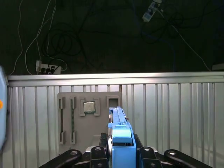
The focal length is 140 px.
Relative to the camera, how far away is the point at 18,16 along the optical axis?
1278 millimetres

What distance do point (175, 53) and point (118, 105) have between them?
112.8cm

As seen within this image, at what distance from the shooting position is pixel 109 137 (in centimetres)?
13.7

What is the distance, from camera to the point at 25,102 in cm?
45.1

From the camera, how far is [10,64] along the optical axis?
127.7 centimetres

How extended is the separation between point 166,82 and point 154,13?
3.548ft

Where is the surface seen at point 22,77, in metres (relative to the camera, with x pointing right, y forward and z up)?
(-0.295, 0.450, 0.027)

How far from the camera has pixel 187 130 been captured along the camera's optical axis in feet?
1.538

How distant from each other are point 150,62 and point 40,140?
1.117 meters

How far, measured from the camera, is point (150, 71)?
130.8 centimetres

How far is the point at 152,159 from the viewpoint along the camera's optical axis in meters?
0.097

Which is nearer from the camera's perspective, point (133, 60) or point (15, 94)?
point (15, 94)

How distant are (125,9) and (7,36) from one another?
3.683ft

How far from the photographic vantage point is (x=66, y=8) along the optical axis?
1272 millimetres

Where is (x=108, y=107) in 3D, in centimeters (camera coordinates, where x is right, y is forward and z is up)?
(-1.0, 42.4, -6.7)

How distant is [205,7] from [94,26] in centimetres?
107.6

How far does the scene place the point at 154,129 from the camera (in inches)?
18.32

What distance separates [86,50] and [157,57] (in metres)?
0.670

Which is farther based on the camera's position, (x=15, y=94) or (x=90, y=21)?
(x=90, y=21)

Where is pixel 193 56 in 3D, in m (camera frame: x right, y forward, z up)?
(0.786, 1.318, 0.285)

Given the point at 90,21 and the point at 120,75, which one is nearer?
the point at 120,75
